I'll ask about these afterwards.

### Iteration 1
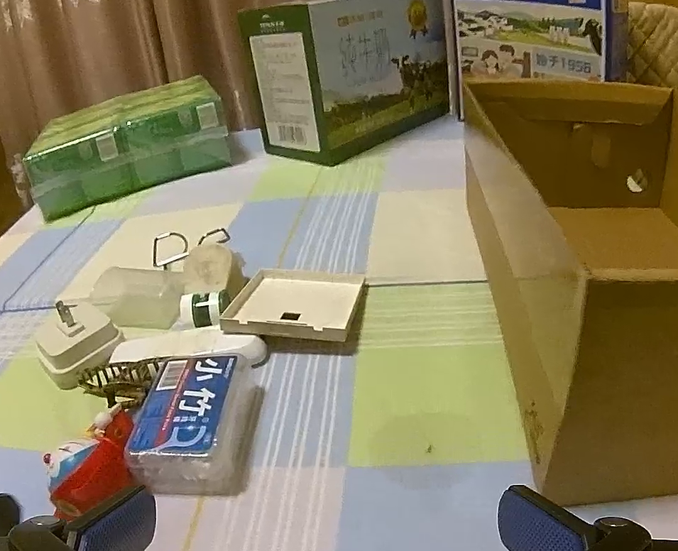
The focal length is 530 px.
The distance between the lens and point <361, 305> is 39 cm.
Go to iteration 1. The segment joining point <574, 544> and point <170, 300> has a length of 37 cm.
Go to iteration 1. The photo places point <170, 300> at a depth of 40 cm.

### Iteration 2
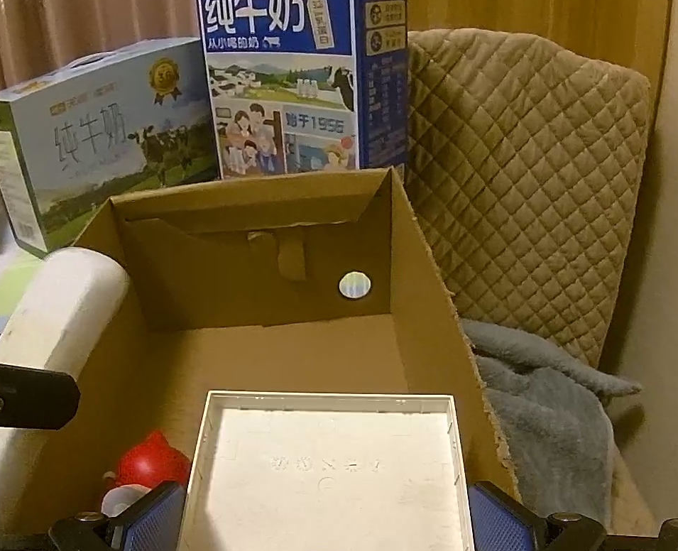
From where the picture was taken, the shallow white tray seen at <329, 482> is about 14 cm away.
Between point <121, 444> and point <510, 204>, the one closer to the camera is point <121, 444>.
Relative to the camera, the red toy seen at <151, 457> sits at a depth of 27 cm.
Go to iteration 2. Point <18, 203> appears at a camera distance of 54 cm.

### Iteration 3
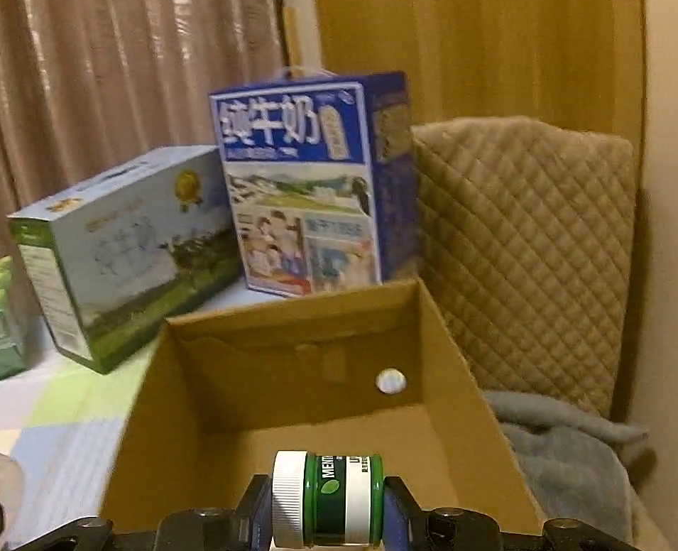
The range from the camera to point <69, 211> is 53 cm.
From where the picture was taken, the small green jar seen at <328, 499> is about 13 cm away.
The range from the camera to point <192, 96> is 139 cm.

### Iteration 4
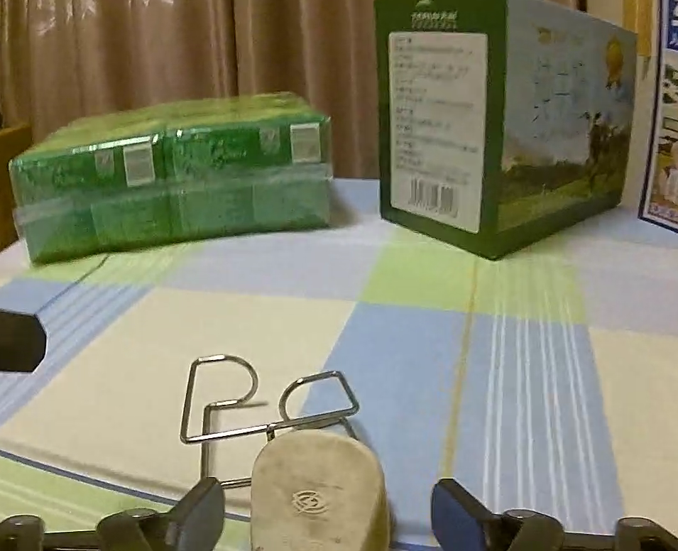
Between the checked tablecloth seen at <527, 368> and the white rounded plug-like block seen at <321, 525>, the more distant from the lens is the checked tablecloth.
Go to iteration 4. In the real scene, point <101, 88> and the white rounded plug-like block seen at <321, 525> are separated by 161 cm, point to point.
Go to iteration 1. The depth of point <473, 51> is 68 cm.
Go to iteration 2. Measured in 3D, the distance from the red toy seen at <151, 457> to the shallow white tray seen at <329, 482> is 17 cm.
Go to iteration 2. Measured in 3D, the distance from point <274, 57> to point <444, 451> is 49 cm.
